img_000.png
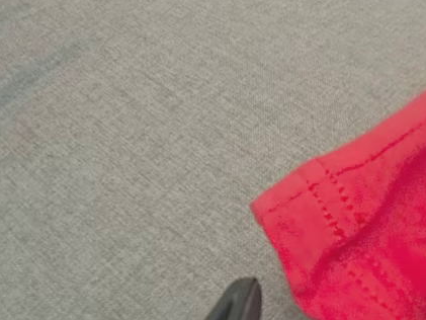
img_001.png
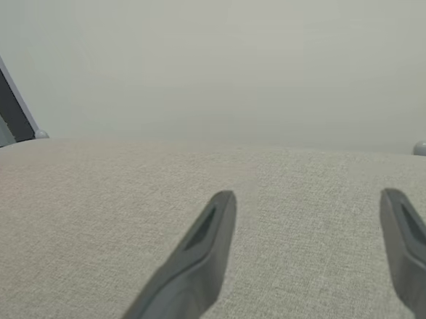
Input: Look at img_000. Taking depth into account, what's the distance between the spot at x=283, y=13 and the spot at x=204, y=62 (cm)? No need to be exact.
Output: About 5 cm.
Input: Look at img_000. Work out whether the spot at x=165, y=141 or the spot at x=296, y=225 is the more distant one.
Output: It would be the spot at x=165, y=141.
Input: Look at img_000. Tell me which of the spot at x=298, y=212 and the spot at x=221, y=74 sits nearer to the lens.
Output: Should be the spot at x=298, y=212.
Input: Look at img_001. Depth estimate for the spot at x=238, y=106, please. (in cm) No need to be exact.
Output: About 72 cm from the camera.
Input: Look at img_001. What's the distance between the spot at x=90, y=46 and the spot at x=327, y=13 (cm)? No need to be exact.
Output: Looks like 52 cm.
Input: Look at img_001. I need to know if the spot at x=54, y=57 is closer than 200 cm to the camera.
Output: Yes
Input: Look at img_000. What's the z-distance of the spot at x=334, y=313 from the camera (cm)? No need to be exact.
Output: That's 10 cm.
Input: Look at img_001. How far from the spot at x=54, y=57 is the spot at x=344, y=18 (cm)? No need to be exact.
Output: Around 67 cm, point to point.
